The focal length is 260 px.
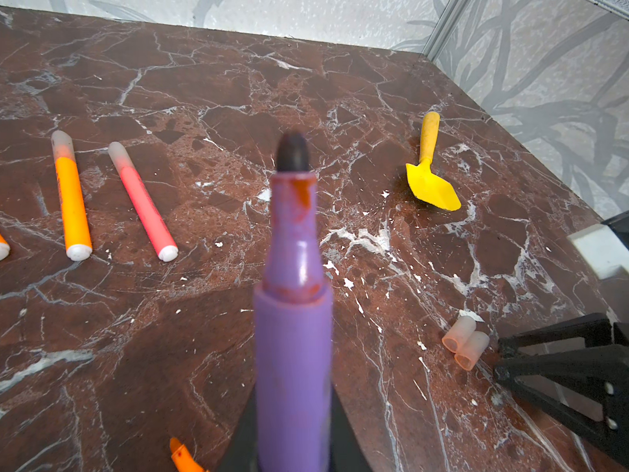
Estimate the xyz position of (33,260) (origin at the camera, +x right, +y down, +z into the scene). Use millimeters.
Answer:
(-211, 17, 183)

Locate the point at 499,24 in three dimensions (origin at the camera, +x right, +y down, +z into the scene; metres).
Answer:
(0.413, -0.443, 0.625)

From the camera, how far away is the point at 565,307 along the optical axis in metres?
0.334

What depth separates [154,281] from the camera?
8.00 inches

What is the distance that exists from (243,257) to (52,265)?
143 mm

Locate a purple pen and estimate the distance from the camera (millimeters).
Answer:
(293, 327), 43 millimeters

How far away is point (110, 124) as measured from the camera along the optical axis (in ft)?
0.900

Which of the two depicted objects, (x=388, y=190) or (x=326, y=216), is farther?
(x=388, y=190)

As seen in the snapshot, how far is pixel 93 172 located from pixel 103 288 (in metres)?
0.117

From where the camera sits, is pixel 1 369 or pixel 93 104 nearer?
pixel 1 369

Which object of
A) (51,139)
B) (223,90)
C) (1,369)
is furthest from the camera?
(223,90)

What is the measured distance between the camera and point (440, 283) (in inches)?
11.61

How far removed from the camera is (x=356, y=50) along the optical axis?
589 mm

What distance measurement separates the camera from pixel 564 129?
56.9cm

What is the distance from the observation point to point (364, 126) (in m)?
0.426

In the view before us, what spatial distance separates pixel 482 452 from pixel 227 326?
17.3 cm

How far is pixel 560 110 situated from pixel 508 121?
0.293 feet

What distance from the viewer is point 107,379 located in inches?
6.38
